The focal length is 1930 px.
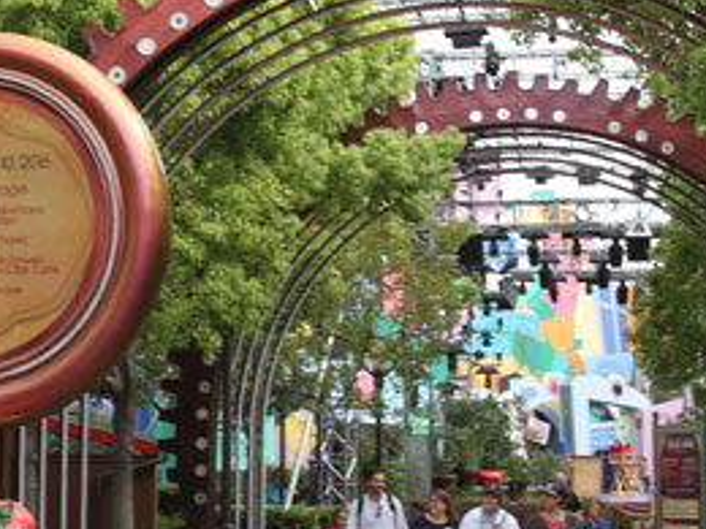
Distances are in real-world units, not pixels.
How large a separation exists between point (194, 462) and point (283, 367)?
15162 millimetres

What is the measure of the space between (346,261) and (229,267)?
15384 millimetres

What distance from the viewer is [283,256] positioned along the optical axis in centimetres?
2399

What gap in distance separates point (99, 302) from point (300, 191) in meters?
11.4

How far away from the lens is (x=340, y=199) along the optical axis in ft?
80.0

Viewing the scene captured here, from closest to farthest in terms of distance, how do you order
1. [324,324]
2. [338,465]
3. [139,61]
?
[139,61]
[324,324]
[338,465]

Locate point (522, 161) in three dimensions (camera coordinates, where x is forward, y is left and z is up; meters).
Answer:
(27.30, -2.40, 1.46)

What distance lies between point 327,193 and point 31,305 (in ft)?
40.0

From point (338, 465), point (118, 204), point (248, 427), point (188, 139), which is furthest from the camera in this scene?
point (338, 465)

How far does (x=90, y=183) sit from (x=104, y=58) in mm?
3717

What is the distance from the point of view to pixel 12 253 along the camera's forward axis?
41.0ft

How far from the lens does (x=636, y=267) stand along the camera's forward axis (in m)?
52.0

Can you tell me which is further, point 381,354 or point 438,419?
point 438,419

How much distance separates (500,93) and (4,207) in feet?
42.2

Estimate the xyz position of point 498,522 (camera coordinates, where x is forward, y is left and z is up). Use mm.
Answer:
(19520, -1462, -2598)

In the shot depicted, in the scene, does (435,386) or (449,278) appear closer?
(449,278)

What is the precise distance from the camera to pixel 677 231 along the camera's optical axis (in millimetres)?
33781

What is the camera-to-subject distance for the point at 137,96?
16.1 m

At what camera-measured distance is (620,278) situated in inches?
1840

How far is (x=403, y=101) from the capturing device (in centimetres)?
2774

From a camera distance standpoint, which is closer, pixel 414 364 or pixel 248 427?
pixel 248 427

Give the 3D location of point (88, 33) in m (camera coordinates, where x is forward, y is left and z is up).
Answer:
(16.18, 2.24, 1.95)

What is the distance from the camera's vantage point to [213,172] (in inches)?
874
